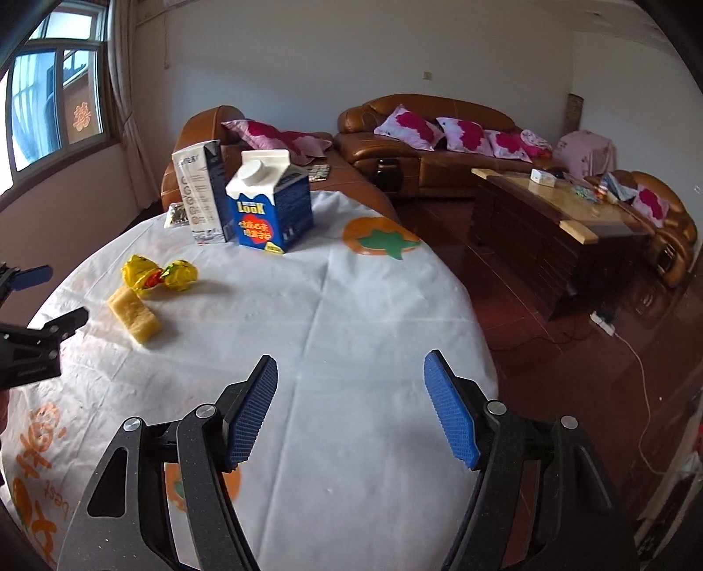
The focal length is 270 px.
the spot at pixel (212, 270) depth (from camera): 277 mm.
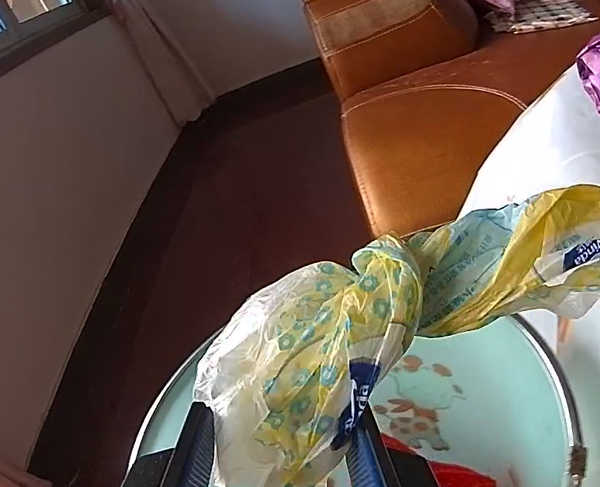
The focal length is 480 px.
the spot at pixel (460, 233) depth (from camera): 126 mm.
